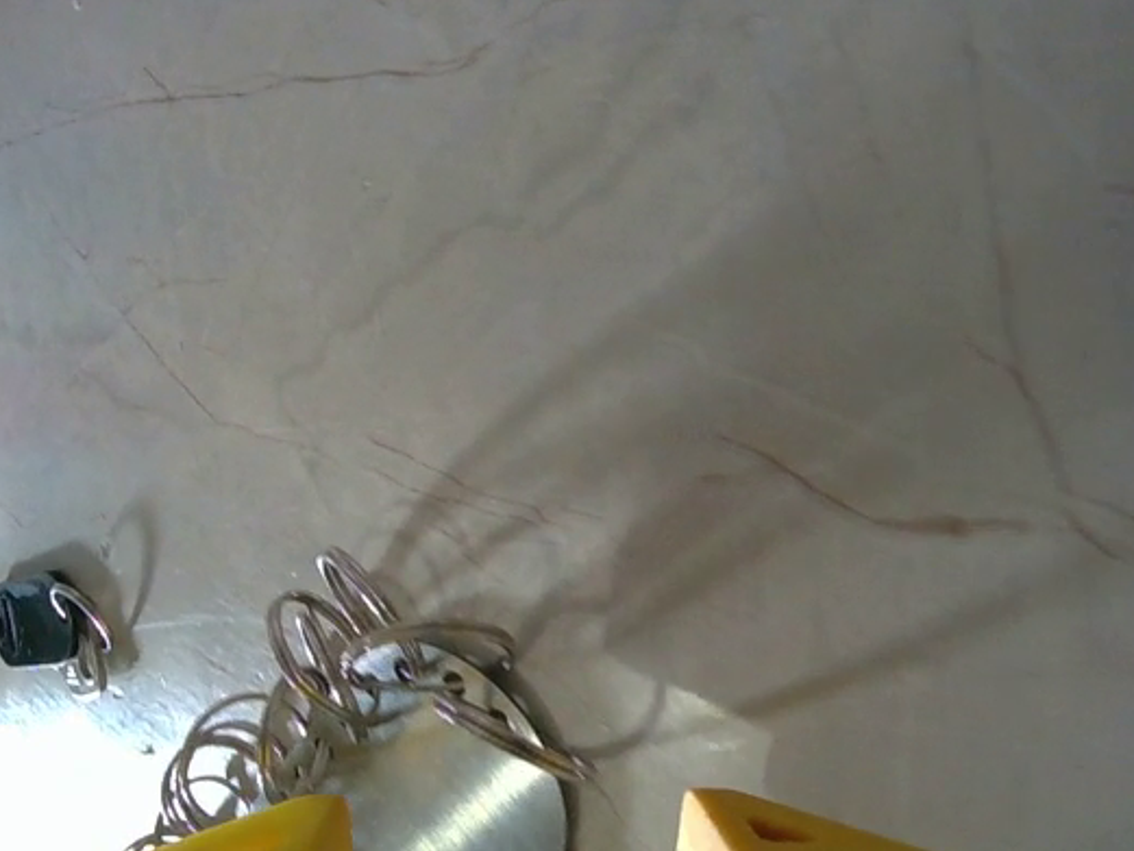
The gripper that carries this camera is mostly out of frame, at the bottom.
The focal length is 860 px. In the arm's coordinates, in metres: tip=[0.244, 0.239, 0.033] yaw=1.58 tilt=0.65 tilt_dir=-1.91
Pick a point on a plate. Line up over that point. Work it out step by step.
Plate: at (447, 821)
Going straight down, the gripper lands at: (618, 749)
Error right in the picture: about -0.030 m
Error up in the picture: about -0.023 m
Picture right, in the arm's axes = (cos(yaw), sin(yaw)) = (cos(1.58), sin(1.58)) = (-0.009, 1.000)
Picture up, in the arm's axes = (-sin(yaw), cos(yaw)) = (-1.000, -0.009)
Move = error right * picture right + error up * picture up = -0.030 * (-0.009, 1.000) + (-0.023) * (-1.000, -0.009) = (0.023, -0.030) m
New position = tip + move = (0.244, 0.239) + (0.023, -0.030) = (0.267, 0.209) m
Distance to move = sqrt(0.023^2 + (-0.030)^2) = 0.038 m
Lined up before moving (within 0.02 m)? 0.038 >= 0.02, so no
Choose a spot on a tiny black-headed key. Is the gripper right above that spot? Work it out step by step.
Tiny black-headed key: at (33, 621)
Going straight down, the gripper lands at: (618, 749)
Error right in the picture: about -0.154 m
Error up in the picture: about -0.015 m (as if seen from straight overhead; perspective puts the point's pixel above the landing spot)
Picture right, in the arm's axes = (cos(yaw), sin(yaw)) = (cos(1.58), sin(1.58)) = (-0.009, 1.000)
Picture up, in the arm's axes = (-sin(yaw), cos(yaw)) = (-1.000, -0.009)
Move = error right * picture right + error up * picture up = -0.154 * (-0.009, 1.000) + (-0.015) * (-1.000, -0.009) = (0.016, -0.154) m
New position = tip + move = (0.244, 0.239) + (0.016, -0.154) = (0.260, 0.085) m
Distance to move = sqrt(0.016^2 + (-0.154)^2) = 0.155 m
Lined up (within 0.02 m)? 0.155 >= 0.02, so no
